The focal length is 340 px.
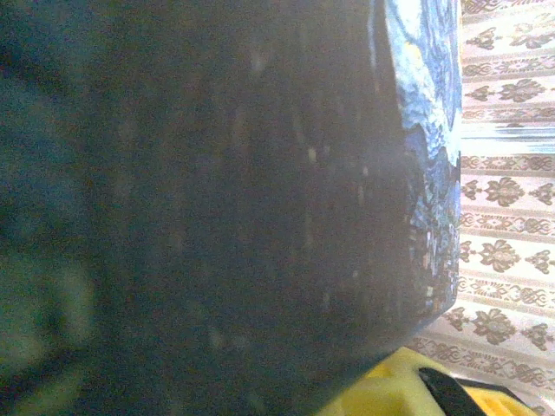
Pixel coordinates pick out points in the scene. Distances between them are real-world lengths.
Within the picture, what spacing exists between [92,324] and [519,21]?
2.145 feet

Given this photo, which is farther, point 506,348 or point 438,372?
point 506,348

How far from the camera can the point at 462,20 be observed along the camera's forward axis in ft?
1.669

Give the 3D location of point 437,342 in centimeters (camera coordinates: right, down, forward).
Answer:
(31.9, 27.3, 68.1)

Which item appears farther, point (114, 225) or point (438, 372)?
point (438, 372)

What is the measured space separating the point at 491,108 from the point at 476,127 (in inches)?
2.97

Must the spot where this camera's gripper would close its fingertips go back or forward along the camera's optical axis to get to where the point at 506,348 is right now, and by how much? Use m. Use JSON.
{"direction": "forward", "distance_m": 0.534}

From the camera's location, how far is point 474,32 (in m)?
0.524

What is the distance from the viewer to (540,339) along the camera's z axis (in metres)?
0.612

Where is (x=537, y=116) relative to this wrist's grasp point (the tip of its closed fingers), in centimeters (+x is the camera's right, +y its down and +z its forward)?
(51.4, -21.9, 57.8)

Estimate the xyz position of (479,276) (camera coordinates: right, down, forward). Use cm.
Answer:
(40.9, 14.0, 68.7)

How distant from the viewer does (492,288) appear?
0.670 meters

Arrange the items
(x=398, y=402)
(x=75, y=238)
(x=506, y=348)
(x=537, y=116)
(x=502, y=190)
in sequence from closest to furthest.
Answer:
(x=75, y=238) → (x=398, y=402) → (x=506, y=348) → (x=537, y=116) → (x=502, y=190)

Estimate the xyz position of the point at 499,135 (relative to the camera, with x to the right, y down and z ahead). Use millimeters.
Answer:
(484, -161, 740)

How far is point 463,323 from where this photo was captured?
0.672 m

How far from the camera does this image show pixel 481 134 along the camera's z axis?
759 mm

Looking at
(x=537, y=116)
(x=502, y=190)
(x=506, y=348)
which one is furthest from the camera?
(x=502, y=190)

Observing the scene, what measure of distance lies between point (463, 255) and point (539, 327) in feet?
0.584

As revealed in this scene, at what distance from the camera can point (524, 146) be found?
720 millimetres

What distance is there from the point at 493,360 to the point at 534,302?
135 mm

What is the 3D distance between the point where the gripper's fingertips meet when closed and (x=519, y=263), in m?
0.745

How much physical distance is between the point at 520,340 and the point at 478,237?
8.09 inches

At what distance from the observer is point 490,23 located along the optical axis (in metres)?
0.505

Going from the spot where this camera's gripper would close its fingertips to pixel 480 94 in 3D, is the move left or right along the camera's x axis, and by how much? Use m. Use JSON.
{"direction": "right", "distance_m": 0.388}

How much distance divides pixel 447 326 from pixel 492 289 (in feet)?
0.377

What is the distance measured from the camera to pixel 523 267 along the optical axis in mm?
660

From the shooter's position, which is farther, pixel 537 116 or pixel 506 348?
pixel 537 116
